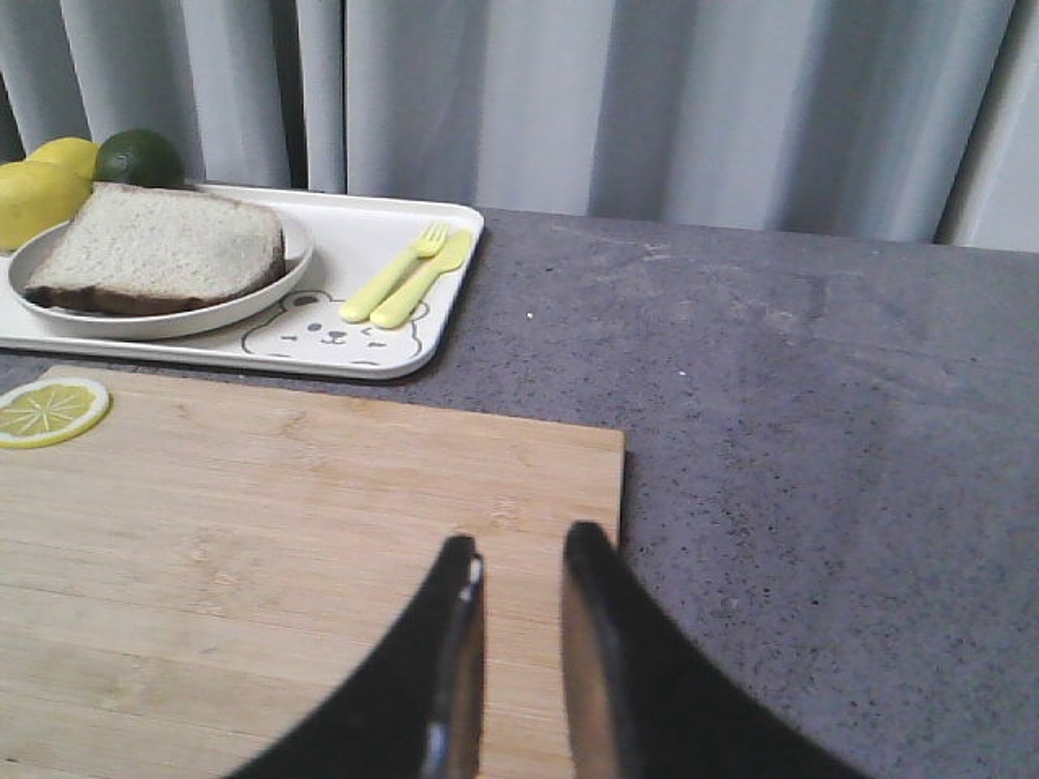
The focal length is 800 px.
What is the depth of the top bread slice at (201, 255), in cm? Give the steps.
Physical size ≈ 14.2 cm
Edges: (56, 243), (284, 263)
Apparent size = √((284 - 56)² + (263 - 243)²) = 229 px
Distance from the camera = focal length · physical size / apparent size = 800 · 14.2 / 229 = 49.6 cm
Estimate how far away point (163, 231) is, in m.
0.528
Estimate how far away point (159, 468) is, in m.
0.387
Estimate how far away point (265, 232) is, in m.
0.537
